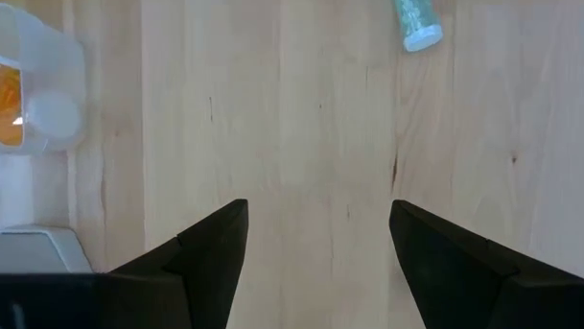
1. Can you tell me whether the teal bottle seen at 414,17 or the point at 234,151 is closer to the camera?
That would be the teal bottle seen at 414,17.
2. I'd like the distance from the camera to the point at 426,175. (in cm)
Maybe 25.0 centimetres.
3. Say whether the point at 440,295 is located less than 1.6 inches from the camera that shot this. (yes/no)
no
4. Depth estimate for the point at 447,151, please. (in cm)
Around 24.7 centimetres.
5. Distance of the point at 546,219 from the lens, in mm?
233 millimetres.
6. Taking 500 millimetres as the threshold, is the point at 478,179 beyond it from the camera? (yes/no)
no
